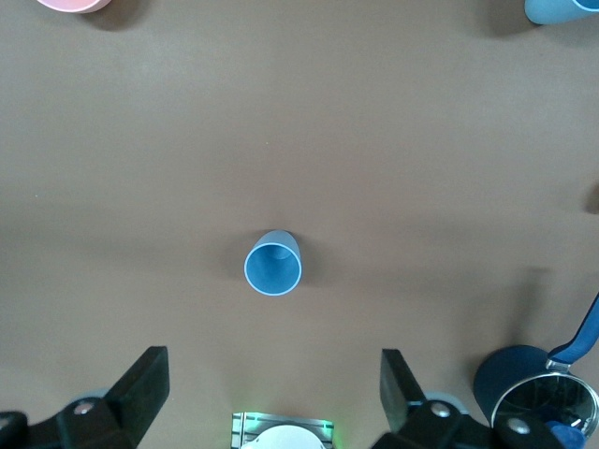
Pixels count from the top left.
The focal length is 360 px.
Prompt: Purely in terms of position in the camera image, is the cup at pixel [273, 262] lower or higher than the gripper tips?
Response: higher

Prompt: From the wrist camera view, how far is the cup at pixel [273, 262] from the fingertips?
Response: 41.8 cm

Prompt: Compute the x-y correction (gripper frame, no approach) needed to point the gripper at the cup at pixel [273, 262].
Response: 3.0 cm left, 4.7 cm down

